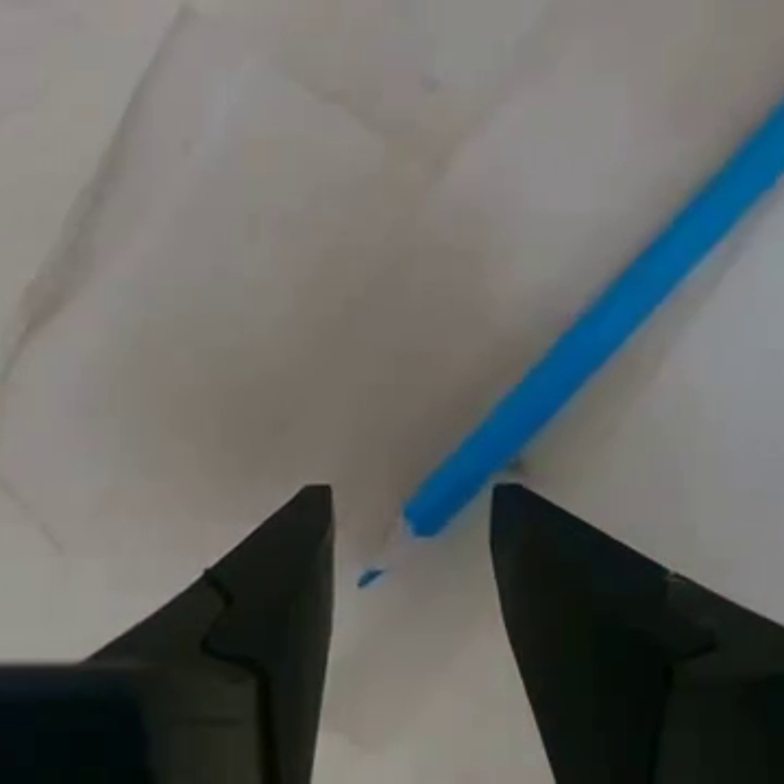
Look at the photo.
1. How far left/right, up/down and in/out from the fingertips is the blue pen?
right by 1.6 inches, up by 1.5 inches, forward by 0.6 inches
